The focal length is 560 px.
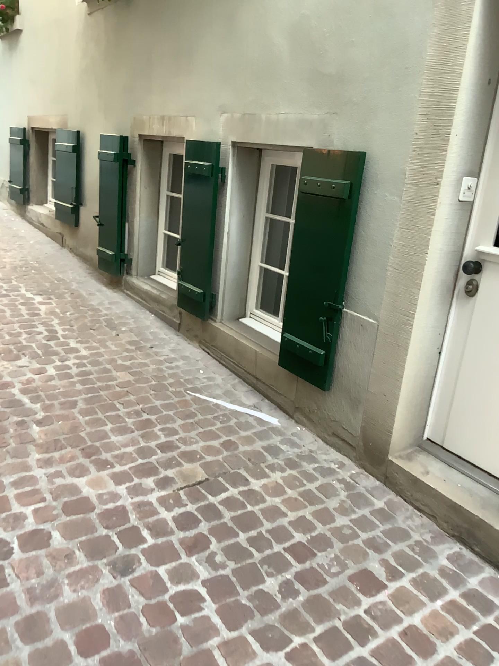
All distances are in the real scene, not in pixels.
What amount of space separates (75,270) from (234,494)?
3211 mm

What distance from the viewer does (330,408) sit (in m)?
2.52

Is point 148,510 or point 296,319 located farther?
point 296,319

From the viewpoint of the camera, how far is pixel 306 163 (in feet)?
7.84

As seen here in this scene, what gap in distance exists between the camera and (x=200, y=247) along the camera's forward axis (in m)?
3.42

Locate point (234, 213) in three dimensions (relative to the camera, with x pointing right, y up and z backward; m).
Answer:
(-0.09, 0.65, -3.23)

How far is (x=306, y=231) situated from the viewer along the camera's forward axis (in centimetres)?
248

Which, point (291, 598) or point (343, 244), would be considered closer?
point (291, 598)

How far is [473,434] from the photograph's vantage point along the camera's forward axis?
7.11 ft

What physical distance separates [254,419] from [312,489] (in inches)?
22.7

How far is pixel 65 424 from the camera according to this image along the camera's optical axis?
2.43 metres

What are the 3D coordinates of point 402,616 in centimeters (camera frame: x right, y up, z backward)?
(46, -87, -166)

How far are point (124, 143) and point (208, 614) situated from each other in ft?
11.5

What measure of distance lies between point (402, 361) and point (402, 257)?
40 centimetres

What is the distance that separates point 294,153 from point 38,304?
6.75ft

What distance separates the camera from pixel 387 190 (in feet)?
7.07

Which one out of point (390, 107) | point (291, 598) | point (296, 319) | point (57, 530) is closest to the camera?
point (291, 598)

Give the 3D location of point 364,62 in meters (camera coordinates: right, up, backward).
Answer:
(0.45, 1.04, -2.19)

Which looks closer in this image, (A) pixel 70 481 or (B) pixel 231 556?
(B) pixel 231 556

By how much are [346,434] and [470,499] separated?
24.1 inches

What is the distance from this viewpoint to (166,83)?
3600mm

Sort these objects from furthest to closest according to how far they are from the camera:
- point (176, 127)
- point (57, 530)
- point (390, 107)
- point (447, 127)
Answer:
1. point (176, 127)
2. point (390, 107)
3. point (447, 127)
4. point (57, 530)

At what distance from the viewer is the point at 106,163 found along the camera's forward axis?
4309mm
